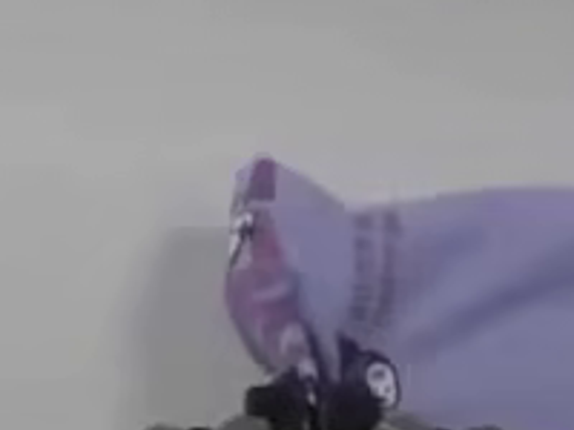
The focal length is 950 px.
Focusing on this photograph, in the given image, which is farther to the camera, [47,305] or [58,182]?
[58,182]

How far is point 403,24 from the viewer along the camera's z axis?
48.5 cm

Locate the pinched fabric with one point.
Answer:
[297,276]

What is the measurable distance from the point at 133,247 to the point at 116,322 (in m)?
0.037

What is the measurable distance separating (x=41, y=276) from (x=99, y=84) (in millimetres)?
127

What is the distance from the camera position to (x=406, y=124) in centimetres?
40.4

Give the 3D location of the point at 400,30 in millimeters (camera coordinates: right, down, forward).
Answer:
(57, -95, 481)

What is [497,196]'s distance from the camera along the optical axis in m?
0.324

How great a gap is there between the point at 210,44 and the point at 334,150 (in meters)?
0.100

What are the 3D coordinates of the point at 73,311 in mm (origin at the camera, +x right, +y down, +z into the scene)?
(-65, 29, 288)

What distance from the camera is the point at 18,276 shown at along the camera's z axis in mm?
297

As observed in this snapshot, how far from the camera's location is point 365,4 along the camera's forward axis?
500 millimetres

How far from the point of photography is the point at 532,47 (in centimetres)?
48.3

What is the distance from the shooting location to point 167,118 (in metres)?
0.386

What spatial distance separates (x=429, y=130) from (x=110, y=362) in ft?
0.612

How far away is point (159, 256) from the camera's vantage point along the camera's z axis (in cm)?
31.4
